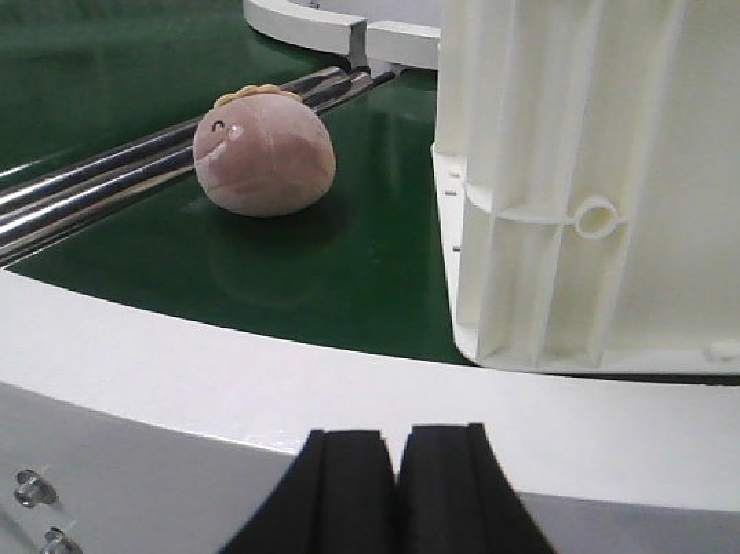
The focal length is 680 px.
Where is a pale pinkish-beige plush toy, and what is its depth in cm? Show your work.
Pixel: (262, 148)
Endpoints: (194, 164), (329, 137)
Span in pixels = sqrt((329 - 194)^2 + (164 - 137)^2) = 138 px
True span: about 8.6 cm
Depth = focal length * true span / span in pixels = 680 * 8.6 / 138 = 42.4 cm
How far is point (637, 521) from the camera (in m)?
0.23
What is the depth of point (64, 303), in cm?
31.2
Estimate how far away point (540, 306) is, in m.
0.26
